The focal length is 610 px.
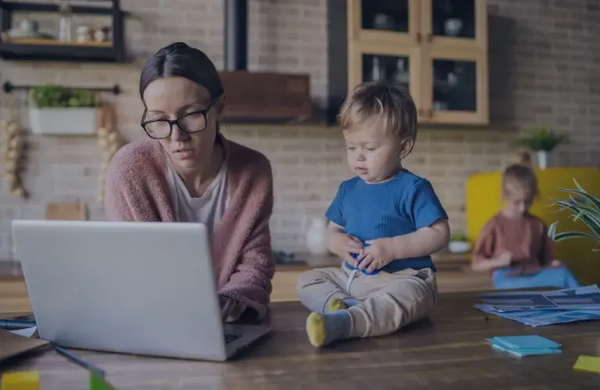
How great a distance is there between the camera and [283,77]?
10.5 ft

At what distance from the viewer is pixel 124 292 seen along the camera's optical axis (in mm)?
875

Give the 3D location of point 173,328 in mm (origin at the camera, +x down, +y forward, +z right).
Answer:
(195, 882, -185)

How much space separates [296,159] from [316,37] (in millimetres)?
750

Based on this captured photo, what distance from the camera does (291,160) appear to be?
3635 mm

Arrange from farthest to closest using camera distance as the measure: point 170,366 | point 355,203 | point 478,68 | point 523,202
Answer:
1. point 478,68
2. point 523,202
3. point 355,203
4. point 170,366

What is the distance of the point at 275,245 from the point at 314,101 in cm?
89

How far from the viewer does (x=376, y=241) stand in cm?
123

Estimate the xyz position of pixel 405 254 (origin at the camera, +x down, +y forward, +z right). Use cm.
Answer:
(12, 122, 21)

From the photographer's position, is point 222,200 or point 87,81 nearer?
point 222,200

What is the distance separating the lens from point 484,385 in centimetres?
79

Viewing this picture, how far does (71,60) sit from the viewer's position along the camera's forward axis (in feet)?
10.9

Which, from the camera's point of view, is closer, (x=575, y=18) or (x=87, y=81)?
(x=87, y=81)

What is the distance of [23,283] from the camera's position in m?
2.78

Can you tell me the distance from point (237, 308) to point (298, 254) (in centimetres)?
233

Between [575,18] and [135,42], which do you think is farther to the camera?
[575,18]

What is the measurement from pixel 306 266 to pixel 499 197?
4.15 ft

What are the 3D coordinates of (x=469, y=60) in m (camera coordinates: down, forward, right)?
(-0.80, 3.61, 1.01)

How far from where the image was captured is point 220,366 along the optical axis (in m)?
0.87

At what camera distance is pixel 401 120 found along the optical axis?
131 centimetres

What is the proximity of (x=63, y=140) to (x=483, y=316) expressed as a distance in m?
2.76

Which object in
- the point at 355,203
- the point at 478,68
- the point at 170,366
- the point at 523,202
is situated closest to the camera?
the point at 170,366

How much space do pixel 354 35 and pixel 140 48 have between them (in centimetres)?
121
